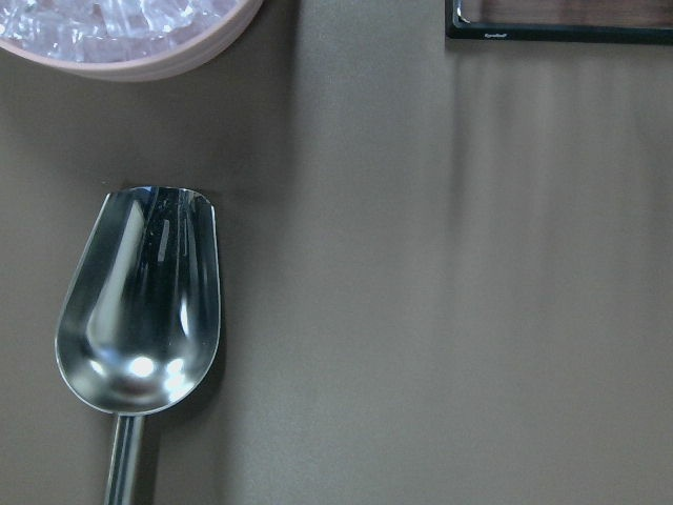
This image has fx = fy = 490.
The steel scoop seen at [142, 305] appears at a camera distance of 0.304 m.
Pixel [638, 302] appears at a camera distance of 0.356 m.
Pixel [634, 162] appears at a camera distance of 0.357 m.
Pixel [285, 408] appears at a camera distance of 0.338 m.
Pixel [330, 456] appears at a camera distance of 0.339 m.
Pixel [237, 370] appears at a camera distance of 0.336 m.
